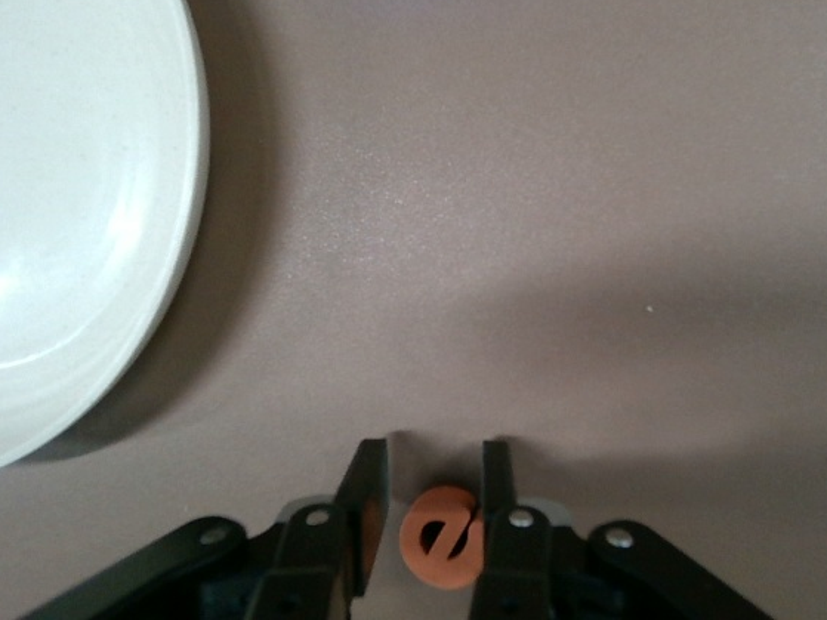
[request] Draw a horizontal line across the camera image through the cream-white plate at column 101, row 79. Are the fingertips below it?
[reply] Yes.
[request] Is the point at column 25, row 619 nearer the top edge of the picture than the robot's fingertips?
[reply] No.
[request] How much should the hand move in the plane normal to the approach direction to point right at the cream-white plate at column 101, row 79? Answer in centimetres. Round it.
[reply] 10 cm to the left, 12 cm up.
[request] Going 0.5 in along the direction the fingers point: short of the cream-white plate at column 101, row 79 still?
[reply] Yes.
